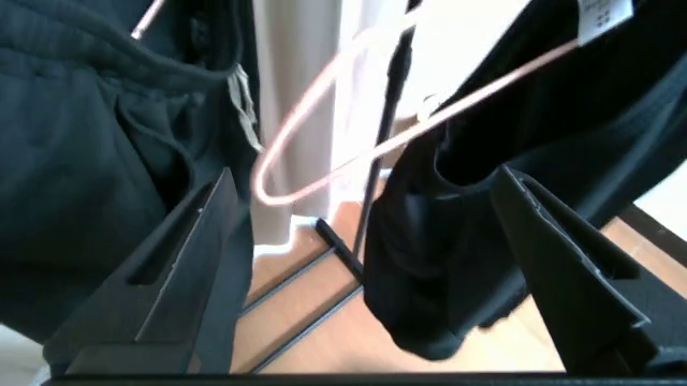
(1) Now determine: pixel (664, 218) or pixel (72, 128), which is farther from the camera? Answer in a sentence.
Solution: Of pixel (664, 218) and pixel (72, 128), the one sitting further away is pixel (664, 218).
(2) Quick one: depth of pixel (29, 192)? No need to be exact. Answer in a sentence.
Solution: From the look of it, pixel (29, 192) is 16 cm from the camera.
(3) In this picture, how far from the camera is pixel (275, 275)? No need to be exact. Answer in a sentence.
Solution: Measured from the camera, pixel (275, 275) is 118 cm away.
